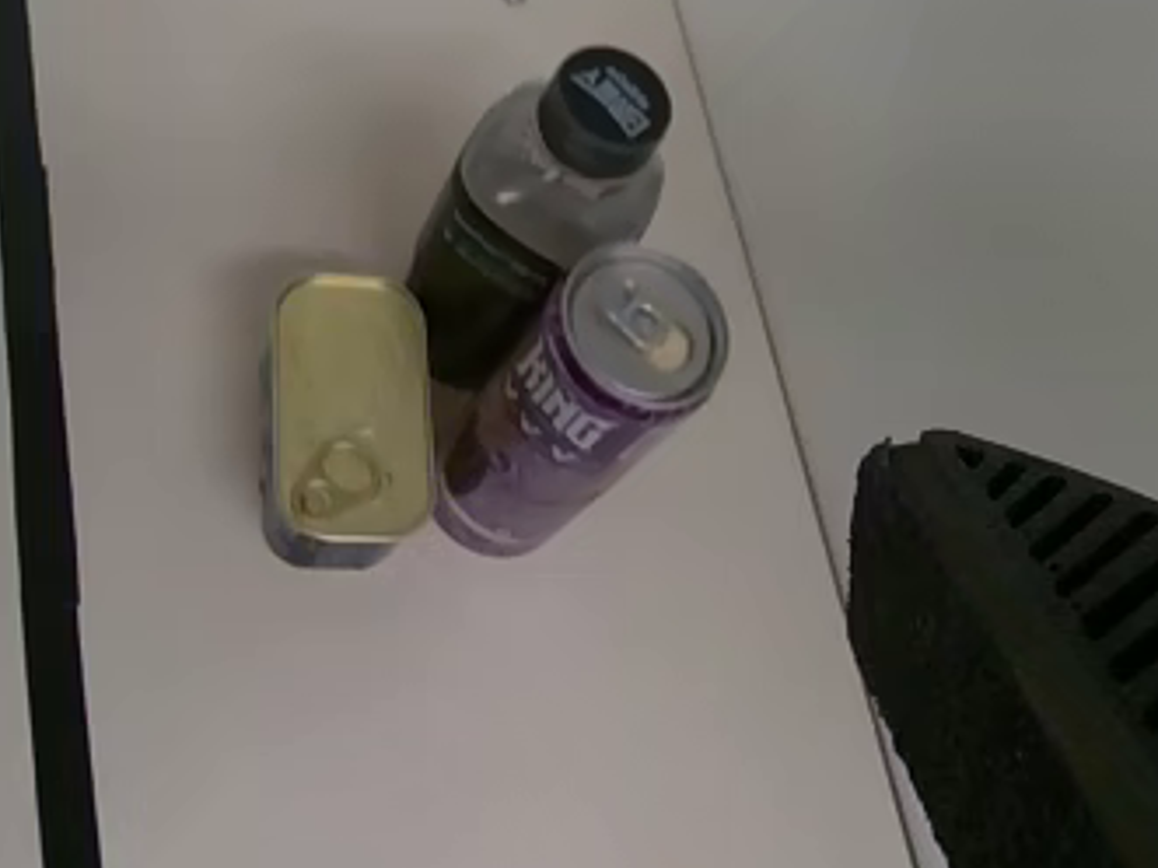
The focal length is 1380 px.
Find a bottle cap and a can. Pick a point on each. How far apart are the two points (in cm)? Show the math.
Bottle cap: pixel (603, 110), depth ~ 42.4 cm
Can: pixel (617, 362), depth ~ 40.7 cm
Difference across the image ~ 7.8 cm
Depth difference = 42.4 - 40.7 = 1.7 cm
Distance = sqrt(difference across the image**2 + depth difference**2) = sqrt(7.8**2 + 1.7**2) = 8.0 cm
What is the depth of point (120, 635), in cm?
47.8
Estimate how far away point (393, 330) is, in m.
0.504
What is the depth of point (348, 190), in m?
0.580
